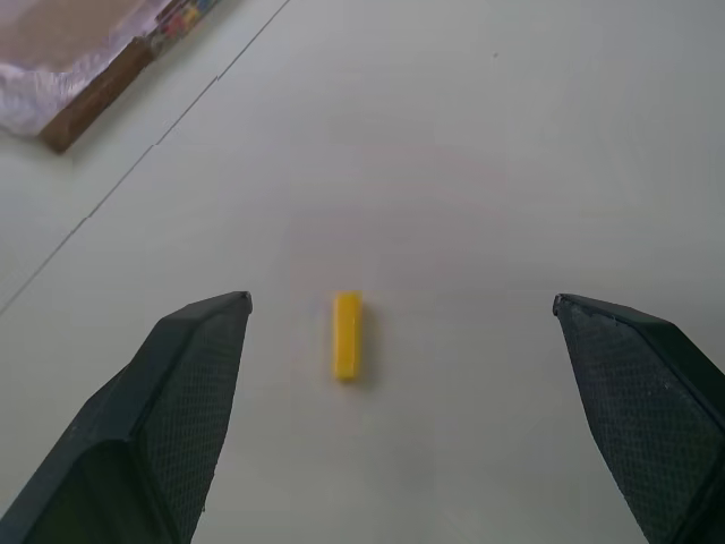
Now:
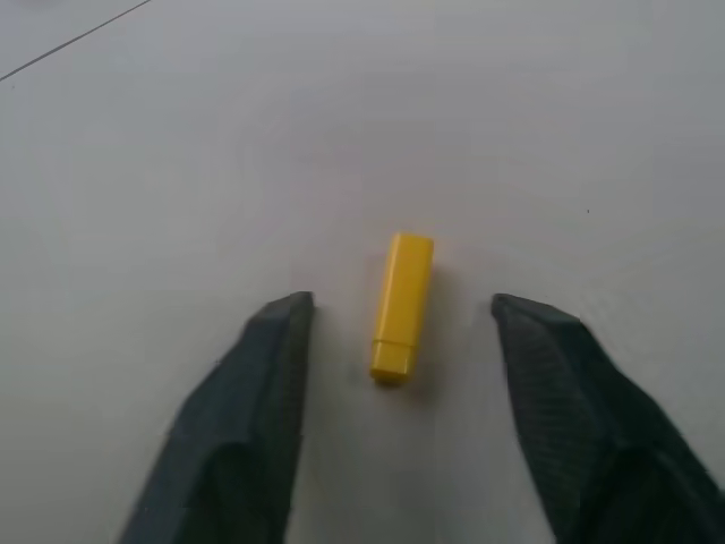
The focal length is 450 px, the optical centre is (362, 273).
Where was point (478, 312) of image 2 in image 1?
[399, 338]
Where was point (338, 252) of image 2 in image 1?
[311, 318]
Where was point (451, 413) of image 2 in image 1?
[390, 400]
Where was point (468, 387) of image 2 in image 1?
[398, 384]
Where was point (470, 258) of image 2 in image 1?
[391, 305]
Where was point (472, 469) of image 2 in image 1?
[405, 429]
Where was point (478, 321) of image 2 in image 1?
[400, 343]
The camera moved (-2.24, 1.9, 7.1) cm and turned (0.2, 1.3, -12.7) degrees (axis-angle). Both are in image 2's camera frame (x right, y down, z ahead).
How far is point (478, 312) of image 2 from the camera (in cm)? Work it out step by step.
Same point in image 1: (399, 338)
Lens distortion: small
Corrected for the turn = (399, 338) rotated by (-0.2, -1.3, 12.7) degrees = (373, 345)
Shift in x = 373 - 478 = -105 px
Pixels from centre = 373 - 362 = 11 px
Depth = (focal length · move right - pixels from centre · move ahead) / shift = (450 · (-2.24) - 11 · 7.1) / (-105) = (-1008 - 78.1) / (-105) = -1086.1 / (-105) = 10.3 cm
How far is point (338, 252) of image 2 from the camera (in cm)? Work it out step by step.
Same point in image 1: (311, 318)
Lens distortion: small
Corrected for the turn = (311, 318) rotated by (-0.2, -1.3, 12.7) degrees = (292, 306)
Shift in y = 306 - 252 = 54 px
Pixels from centre = 306 - 273 = 33 px
Depth = (focal length · move down - pixels from centre · move ahead) / shift = (450 · 1.9 - 33 · 7.1) / 54 = (855 - 234.3) / 54 = 620.7 / 54 = 11.5 cm
